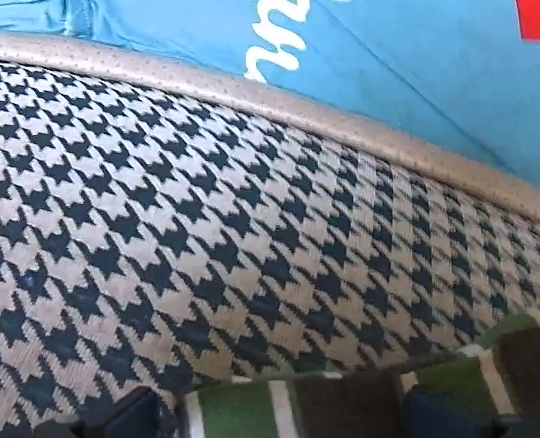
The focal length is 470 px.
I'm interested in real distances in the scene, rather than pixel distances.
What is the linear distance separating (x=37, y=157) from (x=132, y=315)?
0.379ft

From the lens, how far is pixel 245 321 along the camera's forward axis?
0.197m

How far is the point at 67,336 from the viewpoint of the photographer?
0.174 m

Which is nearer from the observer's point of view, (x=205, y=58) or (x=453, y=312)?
(x=453, y=312)

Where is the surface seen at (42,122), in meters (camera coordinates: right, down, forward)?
(-0.138, -0.062, 0.261)

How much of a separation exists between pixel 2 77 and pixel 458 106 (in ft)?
1.087

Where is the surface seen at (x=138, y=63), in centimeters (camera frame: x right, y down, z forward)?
(-9.3, -11.2, 31.4)

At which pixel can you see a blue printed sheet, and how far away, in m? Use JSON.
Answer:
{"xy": [403, 37], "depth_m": 0.313}

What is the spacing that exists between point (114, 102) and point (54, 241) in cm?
12.2

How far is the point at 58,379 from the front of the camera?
161 millimetres

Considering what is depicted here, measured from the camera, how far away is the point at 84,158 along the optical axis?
0.245 meters

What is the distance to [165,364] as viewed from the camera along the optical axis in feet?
0.578

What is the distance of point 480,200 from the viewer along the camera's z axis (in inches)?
12.66

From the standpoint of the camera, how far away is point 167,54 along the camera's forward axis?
33.0cm

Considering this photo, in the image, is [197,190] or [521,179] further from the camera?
[521,179]

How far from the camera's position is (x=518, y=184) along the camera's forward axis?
0.333m

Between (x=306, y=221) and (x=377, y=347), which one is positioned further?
(x=306, y=221)

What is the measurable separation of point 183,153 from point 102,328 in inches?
4.66
